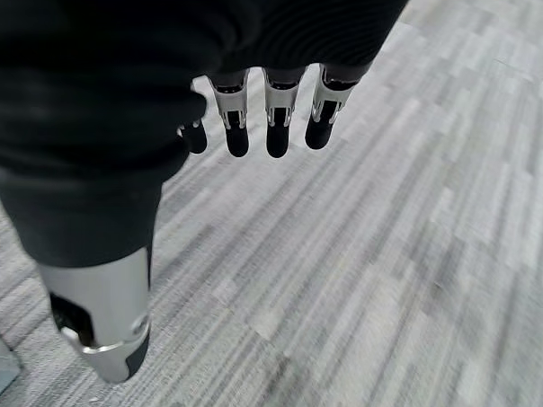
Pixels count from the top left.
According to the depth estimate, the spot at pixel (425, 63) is 100.7 cm from the camera.
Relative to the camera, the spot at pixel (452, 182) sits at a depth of 71.0 cm.
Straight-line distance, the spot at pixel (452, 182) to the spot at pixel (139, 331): 79.1 cm.
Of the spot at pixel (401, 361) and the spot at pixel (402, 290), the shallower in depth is the spot at pixel (401, 361).
